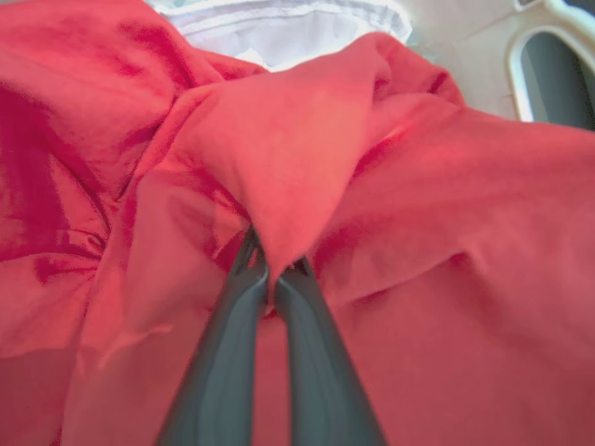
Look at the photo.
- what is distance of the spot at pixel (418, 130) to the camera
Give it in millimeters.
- 116 millimeters
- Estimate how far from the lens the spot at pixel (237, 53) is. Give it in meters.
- 0.144 meters
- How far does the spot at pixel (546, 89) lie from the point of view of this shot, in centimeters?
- 34.1 centimeters
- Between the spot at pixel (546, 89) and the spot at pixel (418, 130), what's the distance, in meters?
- 0.336 meters
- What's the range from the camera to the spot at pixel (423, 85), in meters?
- 0.127 meters
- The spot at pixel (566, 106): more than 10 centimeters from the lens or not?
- Yep
